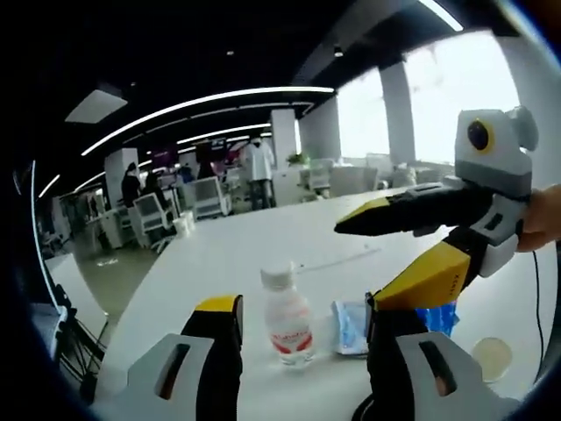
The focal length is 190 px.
Give me the direct distance from the flat packet near (351, 327) to the spot at pixel (404, 166). (Unit: cm) Use a full sentence.
The Euclidean distance from the flat packet near (351, 327) to the spot at pixel (404, 166) measures 218 centimetres.
depth check: the spot at pixel (188, 138) beyond the bottle near (287, 317)? Answer yes or no.
yes
Of the white table near (262, 246) and the flat packet near (351, 327), which sits deeper in the scene? Use a full sentence.
Comparing the flat packet near (351, 327) and the white table near (262, 246), the more distant object is the white table.
If I'm looking through this camera, how far away is the spot at pixel (287, 136)? (Unit: cm) Use a full sentence.
The spot at pixel (287, 136) is at a depth of 526 centimetres.
What distance is the spot at pixel (344, 126) from the camera at? (Unit: cm) Use a full sentence.
In camera coordinates, the spot at pixel (344, 126) has a depth of 392 centimetres.
Is the spot at pixel (404, 166) set back farther from the camera than the spot at pixel (223, 287)? Answer yes or no.
yes
the depth at the spot at pixel (365, 152)? (Unit: cm) Use a full sentence.
Relative to the camera, the spot at pixel (365, 152) sits at a depth of 350 centimetres.
